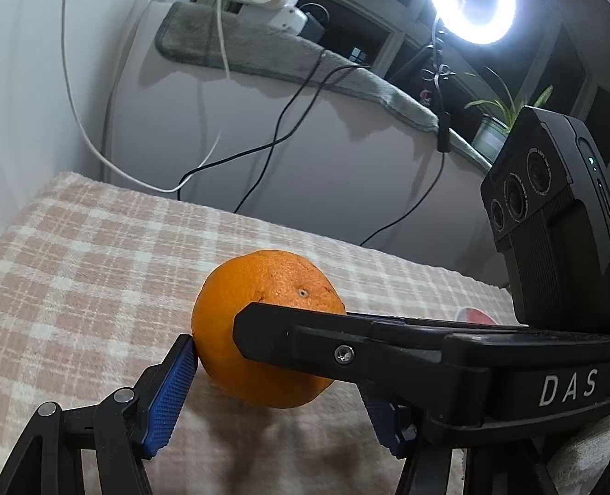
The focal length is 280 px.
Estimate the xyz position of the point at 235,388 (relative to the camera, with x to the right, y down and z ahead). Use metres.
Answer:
(-0.025, 0.053, 0.095)

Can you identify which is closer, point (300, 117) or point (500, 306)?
point (300, 117)

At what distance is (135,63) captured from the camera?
261 millimetres

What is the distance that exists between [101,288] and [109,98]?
11.67 inches

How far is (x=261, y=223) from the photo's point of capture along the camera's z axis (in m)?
0.274

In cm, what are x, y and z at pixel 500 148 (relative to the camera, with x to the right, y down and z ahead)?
(47.1, -24.2, 53.0)

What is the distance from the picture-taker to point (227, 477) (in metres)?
0.100

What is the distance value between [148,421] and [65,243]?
0.165m

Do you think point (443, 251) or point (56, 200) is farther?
point (443, 251)

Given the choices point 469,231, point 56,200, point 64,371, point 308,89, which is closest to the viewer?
point 64,371

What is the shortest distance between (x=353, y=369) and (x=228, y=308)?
53 mm

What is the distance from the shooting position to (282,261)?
0.118m

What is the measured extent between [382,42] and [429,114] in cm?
86.6

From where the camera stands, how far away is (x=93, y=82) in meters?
0.211

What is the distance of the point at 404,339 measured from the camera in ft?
0.189

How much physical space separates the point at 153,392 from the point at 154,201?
0.654 feet

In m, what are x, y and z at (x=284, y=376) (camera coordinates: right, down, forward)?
(-0.006, 0.045, 0.093)

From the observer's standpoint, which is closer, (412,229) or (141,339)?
(141,339)

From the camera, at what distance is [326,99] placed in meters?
0.361

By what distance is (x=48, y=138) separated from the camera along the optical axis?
160 mm

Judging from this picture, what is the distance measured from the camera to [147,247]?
0.613 feet

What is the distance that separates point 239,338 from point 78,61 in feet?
0.949

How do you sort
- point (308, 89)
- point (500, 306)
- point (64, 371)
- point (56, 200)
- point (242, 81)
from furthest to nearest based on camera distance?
1. point (500, 306)
2. point (308, 89)
3. point (242, 81)
4. point (56, 200)
5. point (64, 371)
